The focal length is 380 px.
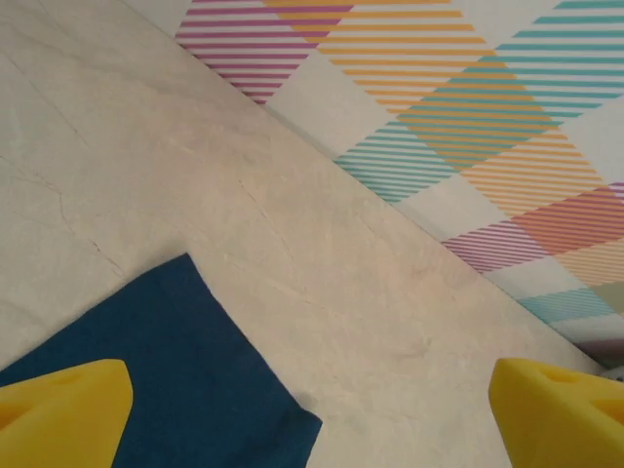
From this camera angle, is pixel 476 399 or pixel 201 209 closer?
pixel 201 209

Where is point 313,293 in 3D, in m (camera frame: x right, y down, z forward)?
(0.006, 0.048, 0.314)

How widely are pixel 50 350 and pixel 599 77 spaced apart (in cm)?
37.5

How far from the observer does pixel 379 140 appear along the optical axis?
0.34 metres

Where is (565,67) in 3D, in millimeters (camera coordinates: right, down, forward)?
(174, -113, 254)

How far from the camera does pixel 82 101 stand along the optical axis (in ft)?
0.81

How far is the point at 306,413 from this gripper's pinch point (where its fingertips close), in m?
0.21

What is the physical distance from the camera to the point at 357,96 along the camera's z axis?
0.31m

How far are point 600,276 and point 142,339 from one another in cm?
49.2

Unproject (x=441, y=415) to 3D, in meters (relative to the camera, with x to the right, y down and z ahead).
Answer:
(0.128, 0.172, 0.362)

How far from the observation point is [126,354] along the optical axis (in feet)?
0.72

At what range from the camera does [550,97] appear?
0.899 feet

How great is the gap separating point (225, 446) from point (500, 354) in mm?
356

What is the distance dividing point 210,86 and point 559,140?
0.934ft

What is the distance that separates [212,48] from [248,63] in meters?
0.03

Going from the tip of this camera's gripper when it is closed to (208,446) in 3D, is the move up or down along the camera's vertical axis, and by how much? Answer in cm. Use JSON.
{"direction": "down", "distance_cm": 9.3}

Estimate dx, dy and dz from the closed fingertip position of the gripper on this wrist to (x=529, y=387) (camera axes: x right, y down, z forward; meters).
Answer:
(0.045, -0.004, -0.015)

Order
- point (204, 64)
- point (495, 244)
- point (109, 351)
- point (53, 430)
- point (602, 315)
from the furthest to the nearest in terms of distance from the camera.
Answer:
1. point (602, 315)
2. point (495, 244)
3. point (204, 64)
4. point (109, 351)
5. point (53, 430)

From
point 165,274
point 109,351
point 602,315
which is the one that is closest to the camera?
point 109,351

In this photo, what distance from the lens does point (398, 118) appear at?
320 millimetres

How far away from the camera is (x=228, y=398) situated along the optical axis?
246 millimetres

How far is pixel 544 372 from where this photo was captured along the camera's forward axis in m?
0.08

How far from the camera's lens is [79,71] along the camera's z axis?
252 millimetres

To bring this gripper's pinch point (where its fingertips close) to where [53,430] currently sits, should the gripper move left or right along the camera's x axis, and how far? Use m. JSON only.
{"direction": "left", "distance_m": 0.046}

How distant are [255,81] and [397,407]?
305 millimetres

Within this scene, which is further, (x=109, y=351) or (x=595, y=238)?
(x=595, y=238)

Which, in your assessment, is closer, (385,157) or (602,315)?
(385,157)
